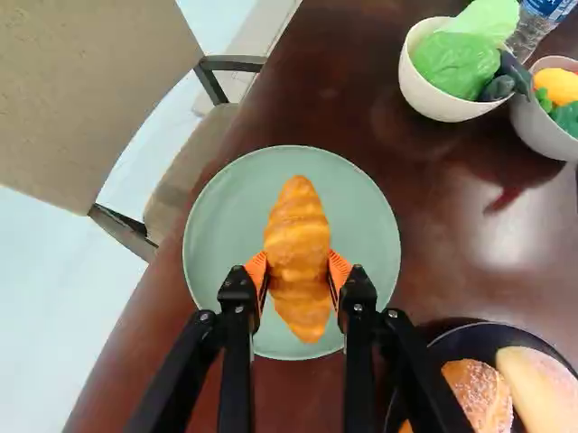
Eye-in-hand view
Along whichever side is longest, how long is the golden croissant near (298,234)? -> About 5.4 inches.
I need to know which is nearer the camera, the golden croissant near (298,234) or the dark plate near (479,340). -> The golden croissant.
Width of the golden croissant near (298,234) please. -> About 1.9 inches.
